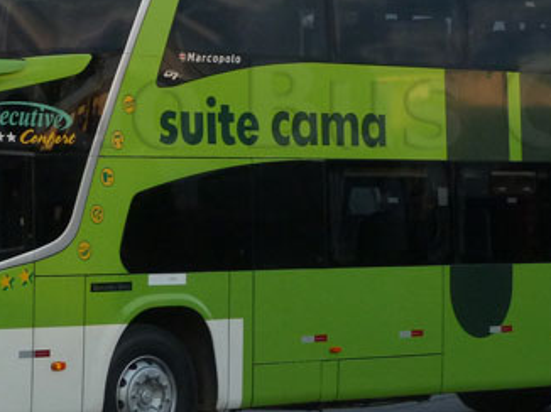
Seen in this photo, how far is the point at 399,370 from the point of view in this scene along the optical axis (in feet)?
57.1

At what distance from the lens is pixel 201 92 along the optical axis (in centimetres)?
1607

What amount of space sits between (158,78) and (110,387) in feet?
7.18

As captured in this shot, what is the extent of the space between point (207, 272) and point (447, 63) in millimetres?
2944

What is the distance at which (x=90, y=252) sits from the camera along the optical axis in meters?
15.4

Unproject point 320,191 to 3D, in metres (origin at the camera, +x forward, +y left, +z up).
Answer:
(16.97, -0.34, 0.11)

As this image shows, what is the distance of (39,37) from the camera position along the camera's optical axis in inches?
599

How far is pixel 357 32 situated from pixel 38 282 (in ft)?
11.6

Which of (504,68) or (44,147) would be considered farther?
(504,68)

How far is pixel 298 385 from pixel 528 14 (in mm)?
3975

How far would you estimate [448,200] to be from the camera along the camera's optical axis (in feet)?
58.8

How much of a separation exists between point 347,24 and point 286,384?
2.78 meters

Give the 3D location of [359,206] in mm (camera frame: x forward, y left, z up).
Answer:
(17240, -644, -6)

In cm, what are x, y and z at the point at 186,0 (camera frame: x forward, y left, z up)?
(1593, 63, 147)

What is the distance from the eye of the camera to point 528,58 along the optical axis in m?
18.5

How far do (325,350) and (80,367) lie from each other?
2.32 m

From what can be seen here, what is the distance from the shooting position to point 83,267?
15402 millimetres

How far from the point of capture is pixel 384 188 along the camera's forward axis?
1744cm

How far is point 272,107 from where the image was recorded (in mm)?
16531
